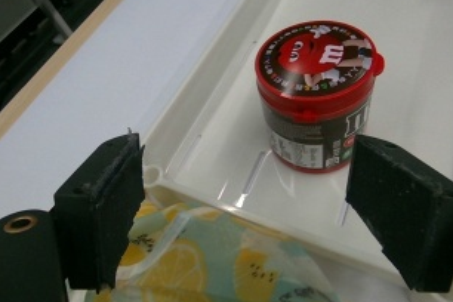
Q: ok so the round red-lidded tin and the lemon-print cloth bag @ (207, 262), which one is further away from the camera in this shot
1. the lemon-print cloth bag
2. the round red-lidded tin
A: 2
Q: Judging by the image, how wide do you think the round red-lidded tin is?
1. 0.121 m
2. 0.429 m
3. 0.064 m
4. 0.227 m
A: 3
Q: longest dimension the round red-lidded tin
1. 0.059 m
2. 0.091 m
A: 2
